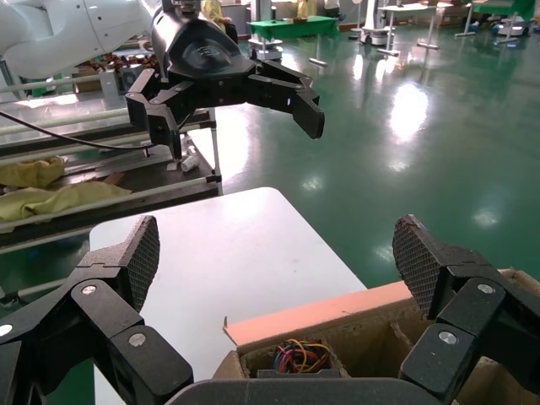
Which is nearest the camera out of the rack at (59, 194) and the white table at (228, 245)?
Pretty sure it's the white table.
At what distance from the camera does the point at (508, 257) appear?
I'd say 2.22 m.
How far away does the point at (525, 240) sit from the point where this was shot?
Around 2.36 m.
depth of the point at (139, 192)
That's 1.64 m.
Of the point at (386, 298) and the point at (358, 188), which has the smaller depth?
Closer: the point at (386, 298)
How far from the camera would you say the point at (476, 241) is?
Maybe 2.35 m.
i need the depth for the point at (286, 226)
1.05 m, roughly.
